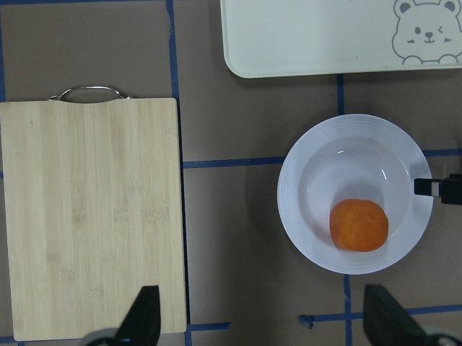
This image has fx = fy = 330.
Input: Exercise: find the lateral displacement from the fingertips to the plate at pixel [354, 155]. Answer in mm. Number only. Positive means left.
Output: -160
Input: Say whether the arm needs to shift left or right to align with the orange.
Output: right
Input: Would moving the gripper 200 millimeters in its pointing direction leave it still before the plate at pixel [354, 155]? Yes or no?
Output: Yes.
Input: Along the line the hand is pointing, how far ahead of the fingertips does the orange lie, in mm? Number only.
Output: 268
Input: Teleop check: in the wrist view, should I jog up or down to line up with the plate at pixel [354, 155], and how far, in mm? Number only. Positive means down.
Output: -48
